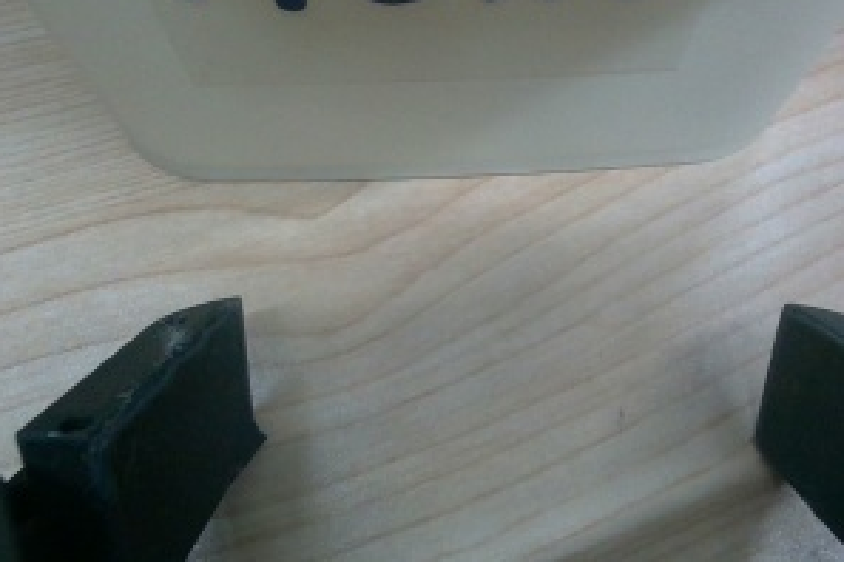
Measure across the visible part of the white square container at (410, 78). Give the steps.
Physical size: about 12.1 cm
Opposite edges: (89, 76), (799, 76)
Size in pixels = 799 - 89 = 710 px
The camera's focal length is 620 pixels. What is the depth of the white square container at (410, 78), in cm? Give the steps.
Distance = focal length * physical size / size in pixels = 620 * 12.1 / 710 = 10.6 cm
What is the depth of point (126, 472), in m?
0.06
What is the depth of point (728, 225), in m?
0.12
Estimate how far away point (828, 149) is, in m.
0.13
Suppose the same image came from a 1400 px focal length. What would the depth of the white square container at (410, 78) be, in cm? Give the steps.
Distance = focal length * physical size / size in pixels = 1400 * 12.1 / 710 = 23.9 cm
